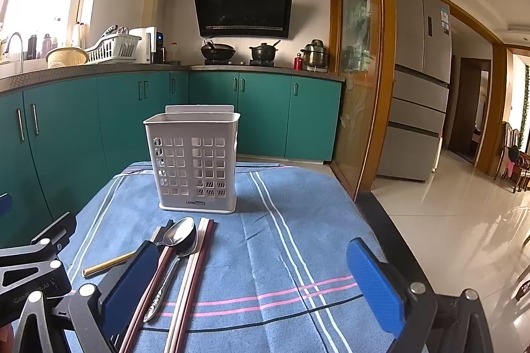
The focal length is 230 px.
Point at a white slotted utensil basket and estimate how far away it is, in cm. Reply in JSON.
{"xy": [193, 147], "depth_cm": 32.7}
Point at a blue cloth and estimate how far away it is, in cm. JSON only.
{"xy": [284, 323], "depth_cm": 20.1}
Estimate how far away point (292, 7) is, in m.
1.828
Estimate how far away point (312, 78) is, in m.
1.665
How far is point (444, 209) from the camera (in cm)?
135.8
